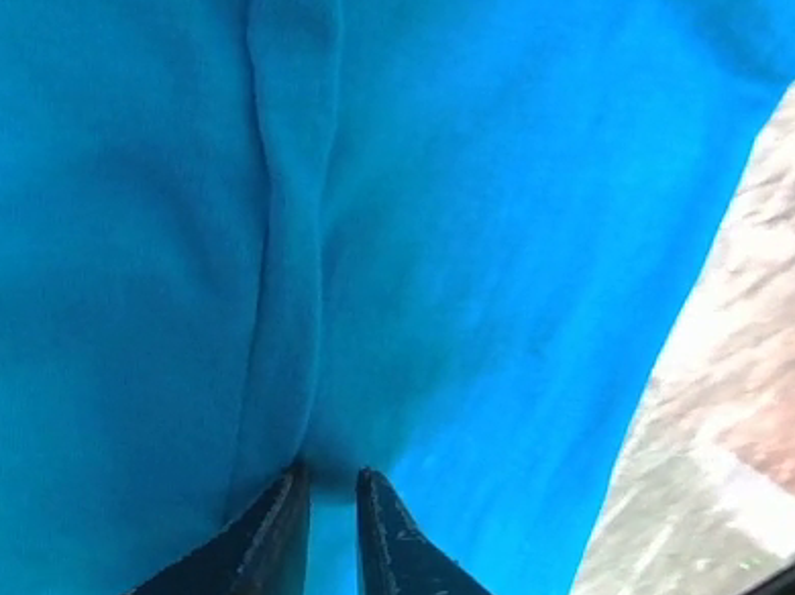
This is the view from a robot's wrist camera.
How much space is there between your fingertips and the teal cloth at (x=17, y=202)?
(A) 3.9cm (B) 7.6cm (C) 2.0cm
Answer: (B)
